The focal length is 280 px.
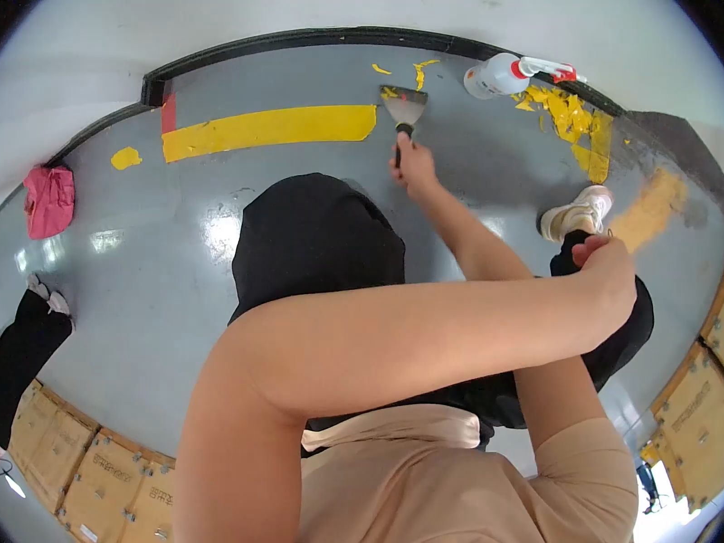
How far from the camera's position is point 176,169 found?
1.758 feet

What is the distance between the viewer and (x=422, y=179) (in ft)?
1.250

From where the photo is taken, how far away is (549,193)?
54.2 cm

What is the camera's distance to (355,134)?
509 mm

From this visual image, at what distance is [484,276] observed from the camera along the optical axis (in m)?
0.306

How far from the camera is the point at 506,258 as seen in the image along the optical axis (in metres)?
0.296

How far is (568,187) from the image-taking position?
20.71 inches

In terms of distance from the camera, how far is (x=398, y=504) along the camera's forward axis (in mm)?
142

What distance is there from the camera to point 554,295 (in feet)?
0.383
